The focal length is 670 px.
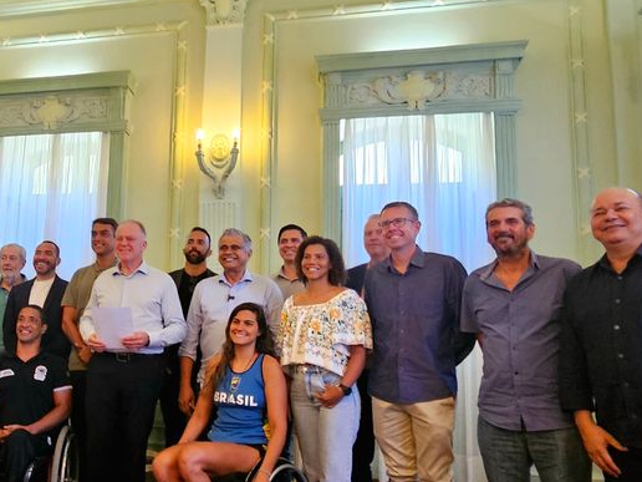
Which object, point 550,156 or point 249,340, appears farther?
point 550,156

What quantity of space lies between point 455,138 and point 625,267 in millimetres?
3457

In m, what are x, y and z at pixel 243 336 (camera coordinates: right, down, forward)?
(-0.31, 0.37, 2.58)

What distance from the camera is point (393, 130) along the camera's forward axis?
5.50 metres

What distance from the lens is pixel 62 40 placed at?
5824 millimetres

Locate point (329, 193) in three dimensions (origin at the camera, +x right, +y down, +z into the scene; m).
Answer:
(0.01, -0.36, 5.37)

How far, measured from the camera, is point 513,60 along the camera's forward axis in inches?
219

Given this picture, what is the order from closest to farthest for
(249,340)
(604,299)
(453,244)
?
(604,299) < (249,340) < (453,244)

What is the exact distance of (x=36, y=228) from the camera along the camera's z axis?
5476 mm

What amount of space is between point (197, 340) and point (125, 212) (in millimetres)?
2743

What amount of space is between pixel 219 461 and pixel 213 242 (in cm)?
311

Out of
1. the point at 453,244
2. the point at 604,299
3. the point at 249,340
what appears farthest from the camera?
the point at 453,244

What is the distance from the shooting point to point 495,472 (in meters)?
2.40

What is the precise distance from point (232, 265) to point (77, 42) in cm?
380

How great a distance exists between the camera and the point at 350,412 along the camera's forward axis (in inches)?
102

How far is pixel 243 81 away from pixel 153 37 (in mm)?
938

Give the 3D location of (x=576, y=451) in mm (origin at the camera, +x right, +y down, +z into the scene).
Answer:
(753, 658, 2294)

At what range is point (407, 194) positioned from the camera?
212 inches

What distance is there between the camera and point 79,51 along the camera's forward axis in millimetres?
5811

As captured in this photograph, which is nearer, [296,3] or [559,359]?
[559,359]

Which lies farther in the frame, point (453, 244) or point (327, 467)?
point (453, 244)

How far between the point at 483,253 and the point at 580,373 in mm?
3008

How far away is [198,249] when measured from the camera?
3686 mm
